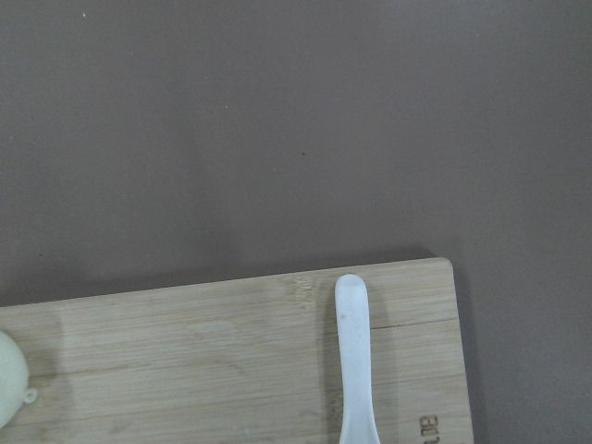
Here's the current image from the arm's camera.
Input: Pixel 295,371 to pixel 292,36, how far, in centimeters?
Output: approx. 19.4 centimeters
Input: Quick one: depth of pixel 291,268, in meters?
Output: approx. 0.254 meters
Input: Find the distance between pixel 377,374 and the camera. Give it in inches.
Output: approx. 9.3 inches
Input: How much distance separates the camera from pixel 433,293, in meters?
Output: approx. 0.239 meters
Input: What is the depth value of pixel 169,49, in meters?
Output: approx. 0.256 meters
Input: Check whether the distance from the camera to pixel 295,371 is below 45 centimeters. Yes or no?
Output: yes
